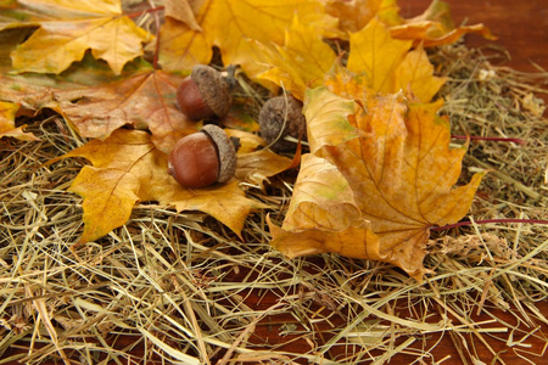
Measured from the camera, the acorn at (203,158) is 27.3 cm away.
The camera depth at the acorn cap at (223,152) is 27.7 cm.
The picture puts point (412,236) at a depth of 26.4 cm.
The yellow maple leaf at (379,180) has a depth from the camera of 26.9 cm.
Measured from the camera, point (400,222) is 26.7 cm away.
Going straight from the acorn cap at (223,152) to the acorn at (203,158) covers 0.8 cm.
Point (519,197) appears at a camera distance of 29.7 cm.
